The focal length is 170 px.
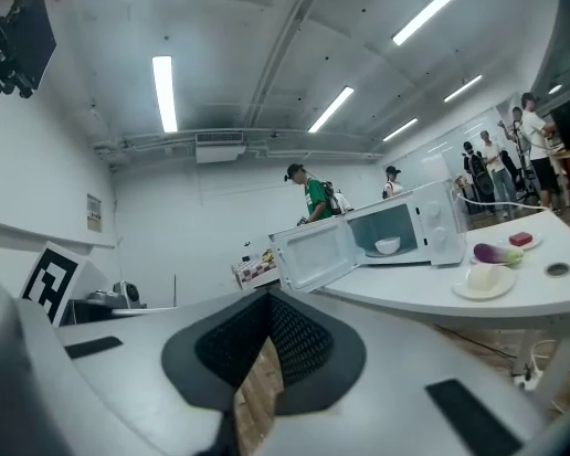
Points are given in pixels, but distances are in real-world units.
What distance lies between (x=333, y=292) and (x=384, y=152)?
6.370m

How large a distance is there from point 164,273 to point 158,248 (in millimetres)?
454

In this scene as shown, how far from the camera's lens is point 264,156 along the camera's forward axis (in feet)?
11.437

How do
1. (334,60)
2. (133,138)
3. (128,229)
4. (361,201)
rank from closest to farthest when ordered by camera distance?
(133,138), (334,60), (128,229), (361,201)

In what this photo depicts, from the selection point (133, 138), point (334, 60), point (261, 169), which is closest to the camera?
point (133, 138)

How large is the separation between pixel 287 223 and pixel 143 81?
3556 millimetres

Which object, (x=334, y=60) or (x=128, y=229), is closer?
(x=334, y=60)

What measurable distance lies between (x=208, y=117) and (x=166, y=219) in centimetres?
207.0

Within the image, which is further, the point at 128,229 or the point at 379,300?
the point at 128,229

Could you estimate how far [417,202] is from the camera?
0.457 m

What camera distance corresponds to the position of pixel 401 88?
2.954 m

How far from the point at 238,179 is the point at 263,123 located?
4.740ft

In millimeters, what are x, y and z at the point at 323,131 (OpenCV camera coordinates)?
(1046, -2494, 3924)

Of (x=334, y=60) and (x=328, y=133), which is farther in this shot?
(x=328, y=133)

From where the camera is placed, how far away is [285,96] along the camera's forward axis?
272.2cm

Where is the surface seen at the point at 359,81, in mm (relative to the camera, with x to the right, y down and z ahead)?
(1689, -3069, 2649)

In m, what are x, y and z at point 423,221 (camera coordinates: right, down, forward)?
(0.423, -0.010, 0.436)

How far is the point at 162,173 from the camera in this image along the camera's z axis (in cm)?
271.4

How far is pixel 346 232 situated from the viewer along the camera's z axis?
0.725 m

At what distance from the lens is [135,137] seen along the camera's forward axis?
176.9 centimetres

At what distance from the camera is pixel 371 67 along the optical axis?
229.7cm

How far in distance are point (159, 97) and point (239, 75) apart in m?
1.238

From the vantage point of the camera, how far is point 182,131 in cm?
202.9
